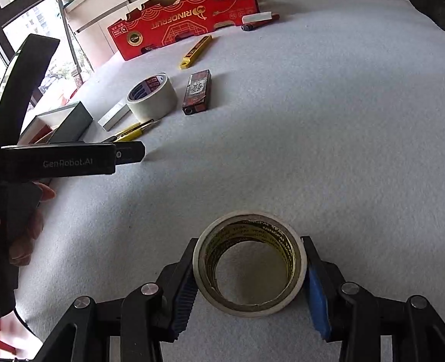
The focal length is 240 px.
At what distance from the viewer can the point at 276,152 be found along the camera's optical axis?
16.6cm

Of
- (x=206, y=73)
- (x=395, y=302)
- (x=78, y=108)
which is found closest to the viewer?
(x=395, y=302)

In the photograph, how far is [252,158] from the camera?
169 millimetres

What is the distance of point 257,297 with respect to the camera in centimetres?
11.4

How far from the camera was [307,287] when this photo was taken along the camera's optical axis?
0.087 metres

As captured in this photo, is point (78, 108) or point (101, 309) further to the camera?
point (78, 108)

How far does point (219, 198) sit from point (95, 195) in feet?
0.418

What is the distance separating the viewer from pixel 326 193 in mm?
136

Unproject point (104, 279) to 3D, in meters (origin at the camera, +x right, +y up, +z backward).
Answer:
(-0.088, -0.070, -0.148)

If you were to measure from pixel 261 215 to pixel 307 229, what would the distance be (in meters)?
0.040

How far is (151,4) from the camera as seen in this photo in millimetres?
490

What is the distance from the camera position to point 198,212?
157 mm

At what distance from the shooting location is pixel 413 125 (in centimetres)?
14.2

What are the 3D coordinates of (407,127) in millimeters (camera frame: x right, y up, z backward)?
(146, 44, -143)

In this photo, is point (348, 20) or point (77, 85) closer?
point (348, 20)

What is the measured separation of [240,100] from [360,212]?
0.148 meters

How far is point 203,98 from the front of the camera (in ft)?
0.711

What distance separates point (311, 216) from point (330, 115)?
3.59 inches

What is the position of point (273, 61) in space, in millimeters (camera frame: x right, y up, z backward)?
(55, 138, -245)

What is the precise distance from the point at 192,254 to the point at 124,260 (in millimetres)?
78

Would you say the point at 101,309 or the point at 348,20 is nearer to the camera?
the point at 101,309

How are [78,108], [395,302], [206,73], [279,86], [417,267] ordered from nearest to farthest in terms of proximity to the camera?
[395,302] < [417,267] < [279,86] < [206,73] < [78,108]

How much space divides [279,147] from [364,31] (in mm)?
264
